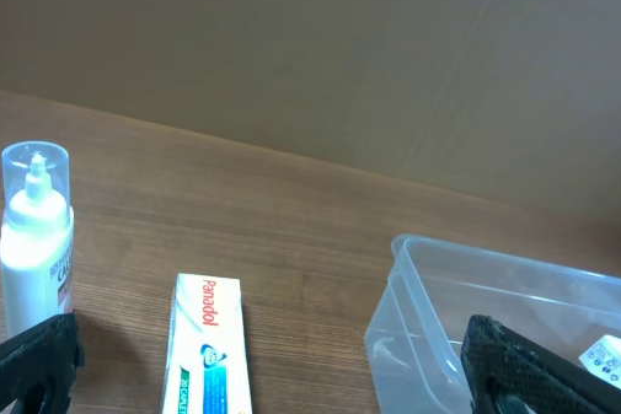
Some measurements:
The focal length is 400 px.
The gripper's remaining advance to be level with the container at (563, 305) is 7 in.
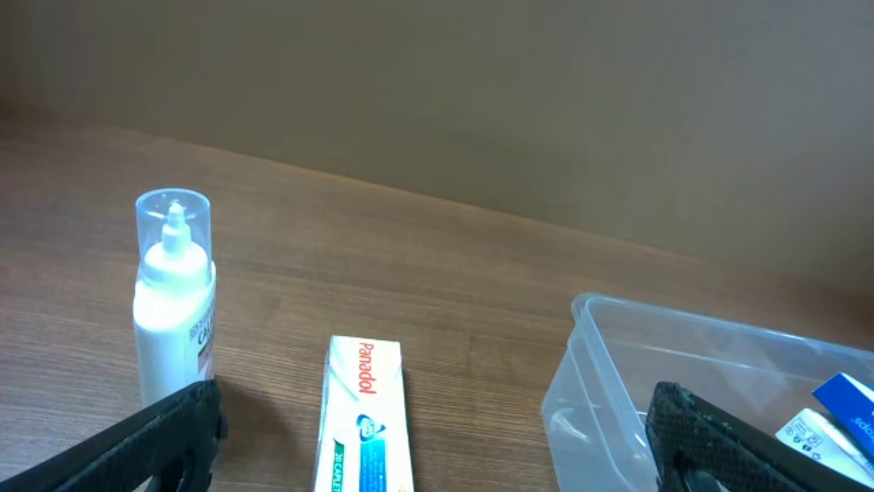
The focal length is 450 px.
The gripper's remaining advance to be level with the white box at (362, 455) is 4 in.
